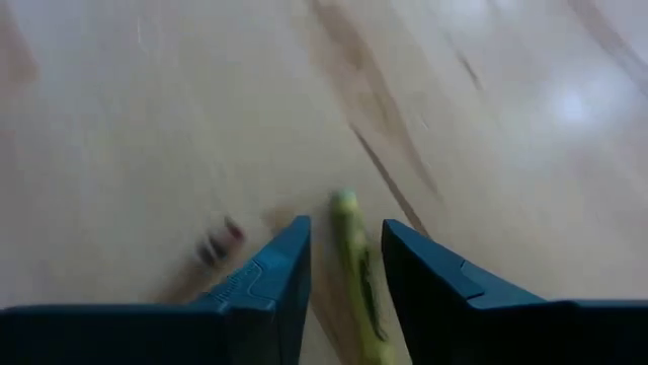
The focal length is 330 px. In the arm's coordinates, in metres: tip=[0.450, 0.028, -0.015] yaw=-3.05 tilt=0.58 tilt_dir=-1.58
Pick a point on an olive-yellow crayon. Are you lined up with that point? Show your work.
Olive-yellow crayon: at (353, 252)
Spot straight below the gripper: (355, 238)
Gap right in the image ≈ -0.002 m
Gap up in the image ≈ -0.005 m
Image right, in the arm's axes = (cos(yaw), sin(yaw)) = (cos(-3.05), sin(-3.05)) = (-0.996, -0.091)
Image up, in the arm's axes = (-sin(yaw), cos(yaw)) = (0.091, -0.996)
Move = gap right × image right + gap up × image up = -0.002 × (-0.996, -0.091) + (-0.005) × (0.091, -0.996) = (0.002, 0.005) m
Goal = tip + move = (0.450, 0.028) + (0.002, 0.005) = (0.452, 0.033) m
Length of the move = √(0.002² + 0.005²) = 0.005 m
Lined up (within 0.02 m)? 0.005 < 0.02, so yes
